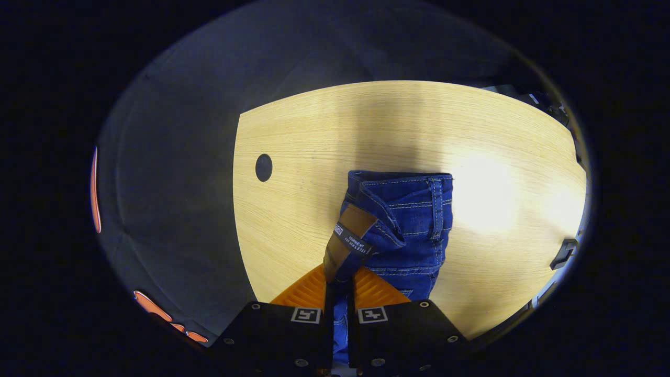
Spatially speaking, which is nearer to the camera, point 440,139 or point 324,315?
point 324,315

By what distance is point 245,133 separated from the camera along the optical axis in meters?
0.300

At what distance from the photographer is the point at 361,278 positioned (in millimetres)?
102

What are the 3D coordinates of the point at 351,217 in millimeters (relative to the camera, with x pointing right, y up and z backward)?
(11, -20, -115)

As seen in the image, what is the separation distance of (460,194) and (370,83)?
7.17 inches

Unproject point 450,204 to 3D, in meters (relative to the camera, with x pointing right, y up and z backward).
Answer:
(0.120, -0.015, -0.146)

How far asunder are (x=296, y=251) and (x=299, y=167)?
0.160 meters

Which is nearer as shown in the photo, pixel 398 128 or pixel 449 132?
pixel 449 132

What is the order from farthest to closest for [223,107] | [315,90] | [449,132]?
[223,107] > [315,90] > [449,132]

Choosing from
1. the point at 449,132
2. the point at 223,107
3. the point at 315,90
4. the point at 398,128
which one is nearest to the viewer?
the point at 449,132

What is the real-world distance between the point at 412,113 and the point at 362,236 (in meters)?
0.155

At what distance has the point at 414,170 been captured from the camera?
0.530 ft

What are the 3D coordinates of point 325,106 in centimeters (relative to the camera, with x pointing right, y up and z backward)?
(-1.4, 13.5, -20.2)

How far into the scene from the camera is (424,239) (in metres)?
0.153

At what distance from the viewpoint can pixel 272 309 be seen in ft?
0.197

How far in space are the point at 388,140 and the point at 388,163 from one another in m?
0.029

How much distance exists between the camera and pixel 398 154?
0.549 feet

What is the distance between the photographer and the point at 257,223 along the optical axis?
0.312 m

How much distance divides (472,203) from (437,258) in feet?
0.250

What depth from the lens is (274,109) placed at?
0.252 meters

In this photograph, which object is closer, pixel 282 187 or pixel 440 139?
pixel 440 139

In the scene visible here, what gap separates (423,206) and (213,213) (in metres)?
0.390

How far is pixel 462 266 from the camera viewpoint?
0.449ft
